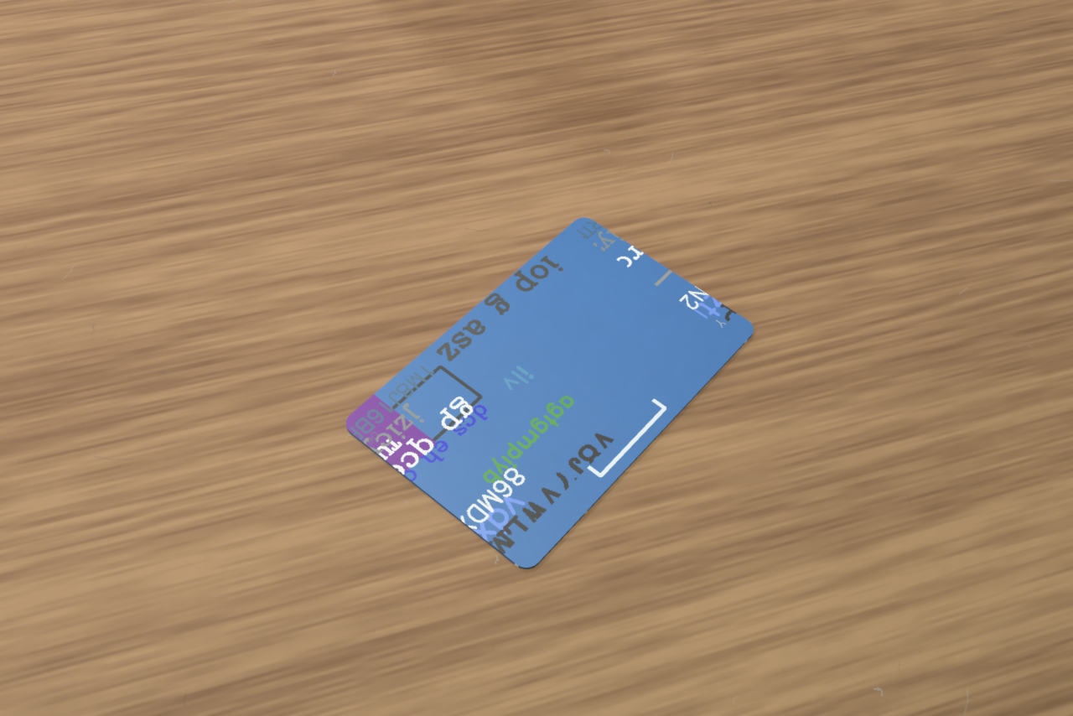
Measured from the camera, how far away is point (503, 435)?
0.837ft

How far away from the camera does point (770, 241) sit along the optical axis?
296 mm

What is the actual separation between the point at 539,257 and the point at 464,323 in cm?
2.8

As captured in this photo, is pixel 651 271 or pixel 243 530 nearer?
pixel 243 530

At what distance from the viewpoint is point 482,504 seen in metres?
0.245

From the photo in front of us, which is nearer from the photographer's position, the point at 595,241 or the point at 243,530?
the point at 243,530

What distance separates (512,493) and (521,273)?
0.061 meters

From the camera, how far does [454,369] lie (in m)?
0.265

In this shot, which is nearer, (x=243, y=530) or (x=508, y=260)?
(x=243, y=530)

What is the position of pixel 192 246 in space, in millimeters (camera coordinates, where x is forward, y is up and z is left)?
(283, 27, 84)

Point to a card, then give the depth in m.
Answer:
[550, 389], 0.263 m

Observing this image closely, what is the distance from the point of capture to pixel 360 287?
27.8 cm

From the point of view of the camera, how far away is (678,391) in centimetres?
26.5

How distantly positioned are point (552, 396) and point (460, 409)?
21mm

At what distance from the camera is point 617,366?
0.268 metres

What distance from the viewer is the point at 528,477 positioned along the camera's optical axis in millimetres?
249

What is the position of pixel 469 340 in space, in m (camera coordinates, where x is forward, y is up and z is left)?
(0.270, 0.004, 0.016)

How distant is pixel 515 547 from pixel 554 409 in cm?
3.5
